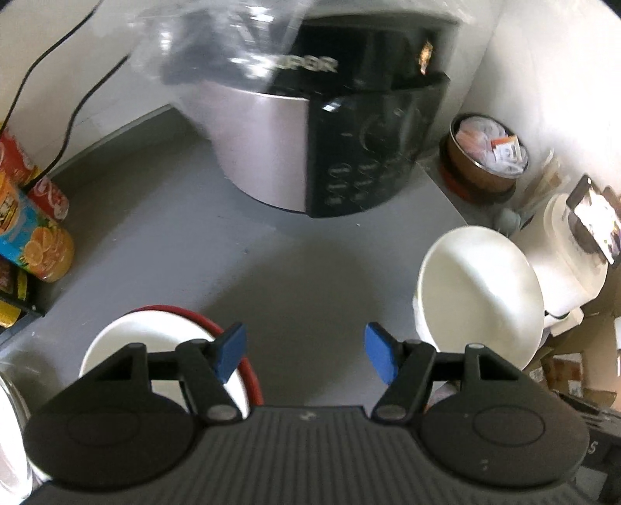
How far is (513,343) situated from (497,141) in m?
0.579

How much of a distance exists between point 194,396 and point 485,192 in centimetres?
77.3

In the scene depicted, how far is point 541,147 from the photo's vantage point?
1.889 feet

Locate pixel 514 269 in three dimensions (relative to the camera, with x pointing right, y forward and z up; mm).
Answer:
(229, 255, -9)

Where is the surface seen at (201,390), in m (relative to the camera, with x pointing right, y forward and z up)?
(-0.028, 0.067, -0.034)

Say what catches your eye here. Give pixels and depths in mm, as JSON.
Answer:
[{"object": "pressure cooker", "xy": [311, 155], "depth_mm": 229}, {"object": "grey counter", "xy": [186, 233], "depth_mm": 337}, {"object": "red-rimmed bowl", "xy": [163, 342], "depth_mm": 223}, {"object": "plastic bag", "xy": [217, 43], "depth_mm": 119}]

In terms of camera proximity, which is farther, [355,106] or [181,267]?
[181,267]

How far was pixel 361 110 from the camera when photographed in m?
0.181

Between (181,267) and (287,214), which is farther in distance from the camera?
(287,214)

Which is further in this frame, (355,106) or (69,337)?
(69,337)

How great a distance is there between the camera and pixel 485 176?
579mm

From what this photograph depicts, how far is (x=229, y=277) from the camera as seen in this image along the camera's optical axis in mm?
317

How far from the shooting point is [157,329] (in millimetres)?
215

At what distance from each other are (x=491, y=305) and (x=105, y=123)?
59.5cm

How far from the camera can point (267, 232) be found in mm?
339

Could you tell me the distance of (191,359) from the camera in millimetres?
84

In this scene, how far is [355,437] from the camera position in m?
0.051

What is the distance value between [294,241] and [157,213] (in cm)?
19.2
